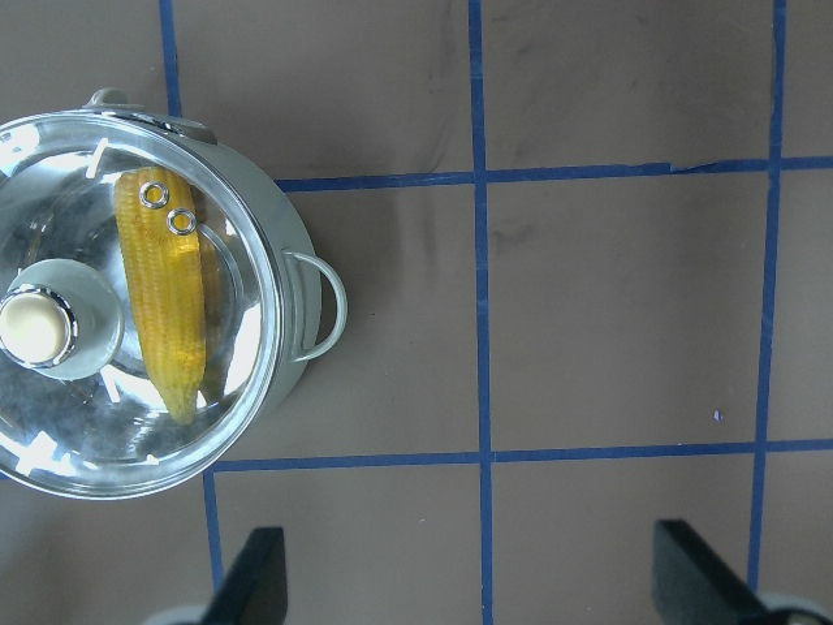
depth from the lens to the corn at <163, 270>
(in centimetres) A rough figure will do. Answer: About 41cm
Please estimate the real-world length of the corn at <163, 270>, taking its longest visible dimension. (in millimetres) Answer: About 177mm
